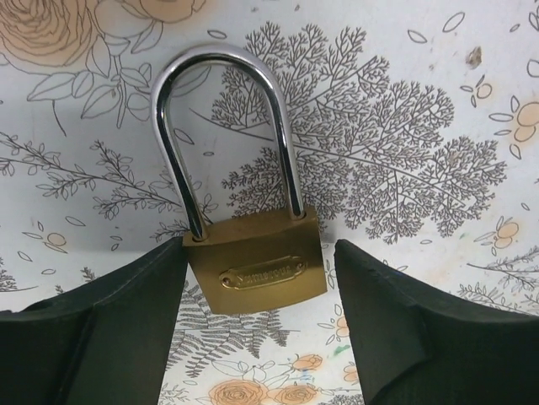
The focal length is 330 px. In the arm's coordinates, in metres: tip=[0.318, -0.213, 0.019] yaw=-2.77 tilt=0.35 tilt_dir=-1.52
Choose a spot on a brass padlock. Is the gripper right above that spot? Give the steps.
Brass padlock: pixel (257, 261)
Going straight down, the gripper lands at: (259, 245)
Error right in the image ≈ -0.003 m
Error up in the image ≈ 0.001 m
Image right, in the arm's axes = (cos(yaw), sin(yaw)) = (cos(-2.77), sin(-2.77)) = (-0.932, -0.363)
Image up, in the arm's axes = (-sin(yaw), cos(yaw)) = (0.363, -0.932)
Move = error right * image right + error up * image up = -0.003 * (-0.932, -0.363) + 0.001 * (0.363, -0.932) = (0.003, 0.000) m
Target = tip + move = (0.318, -0.213) + (0.003, 0.000) = (0.321, -0.213) m
Length of the move = sqrt(0.003^2 + 0.000^2) = 0.003 m
Lined up (within 0.02 m)? 0.003 < 0.02, so yes
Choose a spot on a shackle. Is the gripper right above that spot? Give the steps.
Shackle: pixel (225, 55)
Going straight down, the gripper lands at: (259, 245)
Error right in the image ≈ -0.011 m
Error up in the image ≈ 0.078 m
Image right, in the arm's axes = (cos(yaw), sin(yaw)) = (cos(-2.77), sin(-2.77)) = (-0.932, -0.363)
Image up, in the arm's axes = (-sin(yaw), cos(yaw)) = (0.363, -0.932)
Move = error right * image right + error up * image up = -0.011 * (-0.932, -0.363) + 0.078 * (0.363, -0.932) = (0.039, -0.069) m
Target = tip + move = (0.318, -0.213) + (0.039, -0.069) = (0.357, -0.282) m
Length of the move = sqrt(0.039^2 + (-0.069)^2) = 0.079 m
Lined up (within 0.02 m)? 0.079 >= 0.02, so no
